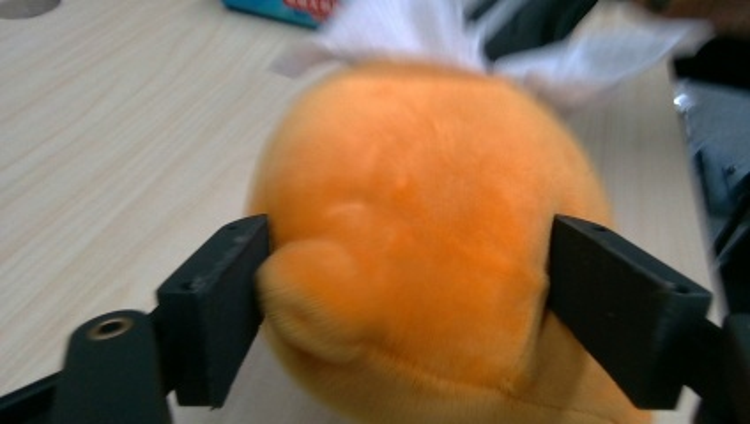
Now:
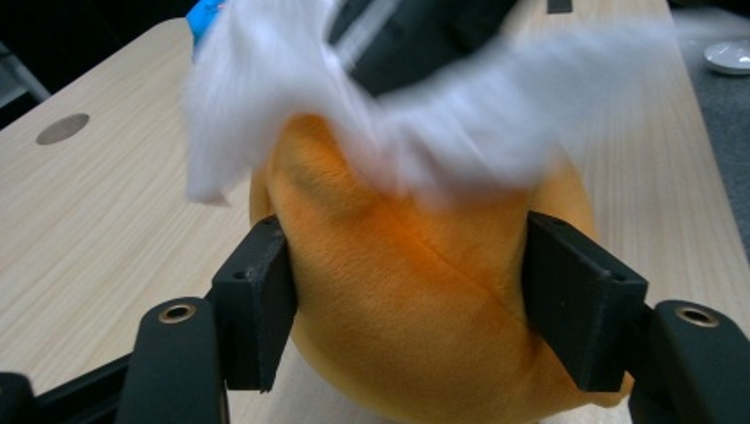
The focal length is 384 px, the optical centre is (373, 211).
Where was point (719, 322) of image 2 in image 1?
on the gripper
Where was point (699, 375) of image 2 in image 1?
on the gripper
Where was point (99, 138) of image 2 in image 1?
[76, 27]
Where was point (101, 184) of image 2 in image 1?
[83, 77]
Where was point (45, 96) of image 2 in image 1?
out of view
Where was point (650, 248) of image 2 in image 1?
[634, 226]
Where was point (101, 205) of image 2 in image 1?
[84, 99]
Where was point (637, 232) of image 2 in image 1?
[625, 211]
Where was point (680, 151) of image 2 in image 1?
[663, 151]
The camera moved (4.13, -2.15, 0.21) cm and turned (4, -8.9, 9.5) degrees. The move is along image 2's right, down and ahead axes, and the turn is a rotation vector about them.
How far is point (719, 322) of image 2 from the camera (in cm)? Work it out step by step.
Match in image 1: it moves with the camera, so can't triangulate
Estimated depth ≈ 6.1 cm
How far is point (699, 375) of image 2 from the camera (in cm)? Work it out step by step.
Match in image 1: it moves with the camera, so can't triangulate
Estimated depth ≈ 5.1 cm
